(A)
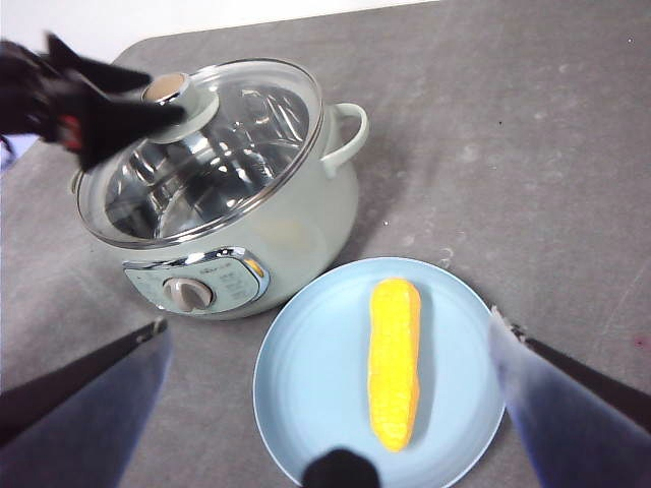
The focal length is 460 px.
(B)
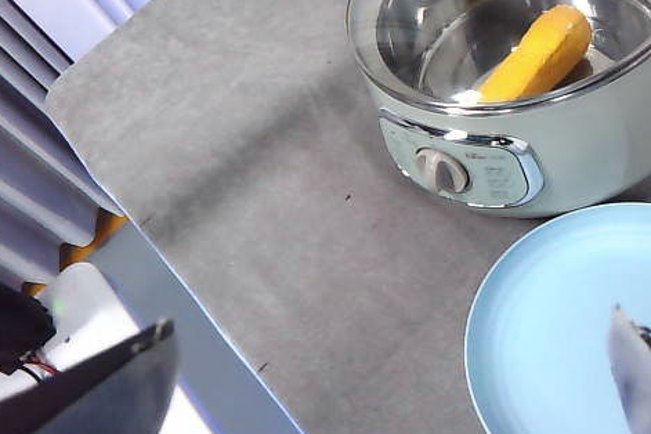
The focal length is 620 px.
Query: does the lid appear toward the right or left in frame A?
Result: left
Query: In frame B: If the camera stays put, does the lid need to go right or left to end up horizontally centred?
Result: left
